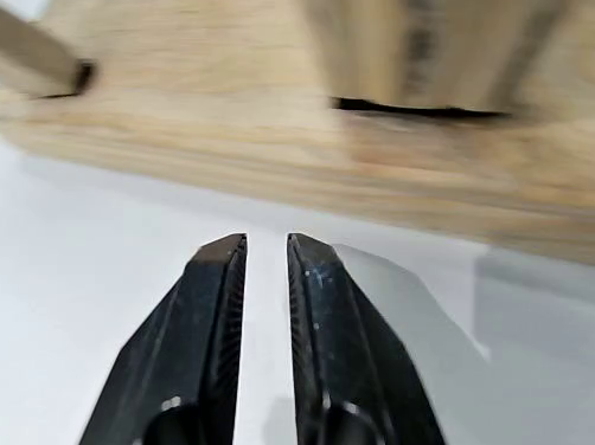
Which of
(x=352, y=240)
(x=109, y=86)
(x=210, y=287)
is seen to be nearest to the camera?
(x=210, y=287)

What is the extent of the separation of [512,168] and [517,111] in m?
0.016

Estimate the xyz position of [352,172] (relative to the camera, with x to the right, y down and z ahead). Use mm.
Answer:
(15, -14, 97)

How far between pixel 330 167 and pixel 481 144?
37 mm

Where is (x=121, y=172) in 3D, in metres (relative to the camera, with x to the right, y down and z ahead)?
(-0.082, -0.024, 0.163)

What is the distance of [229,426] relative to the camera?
0.220 ft

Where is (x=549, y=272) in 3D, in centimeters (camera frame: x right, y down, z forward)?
(6.8, 1.4, 10.2)

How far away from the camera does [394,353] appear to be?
62mm

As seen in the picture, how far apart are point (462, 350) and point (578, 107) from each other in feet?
0.216

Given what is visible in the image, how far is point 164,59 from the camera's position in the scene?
144 mm

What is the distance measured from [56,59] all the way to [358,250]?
0.494 ft

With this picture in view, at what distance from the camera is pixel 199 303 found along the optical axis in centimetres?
6.5

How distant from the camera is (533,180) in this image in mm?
83

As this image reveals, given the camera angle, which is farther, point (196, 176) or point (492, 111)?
point (196, 176)

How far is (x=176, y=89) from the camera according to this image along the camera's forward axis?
133 mm

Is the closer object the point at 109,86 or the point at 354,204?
the point at 354,204

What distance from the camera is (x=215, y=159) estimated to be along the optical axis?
0.119m

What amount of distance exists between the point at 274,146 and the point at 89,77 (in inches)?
4.31

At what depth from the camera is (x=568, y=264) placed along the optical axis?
0.102m

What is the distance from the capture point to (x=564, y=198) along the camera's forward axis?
3.17 inches

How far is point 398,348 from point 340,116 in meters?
0.069

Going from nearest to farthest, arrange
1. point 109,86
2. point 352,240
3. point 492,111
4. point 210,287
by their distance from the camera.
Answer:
point 210,287, point 492,111, point 352,240, point 109,86

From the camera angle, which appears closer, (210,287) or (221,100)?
(210,287)
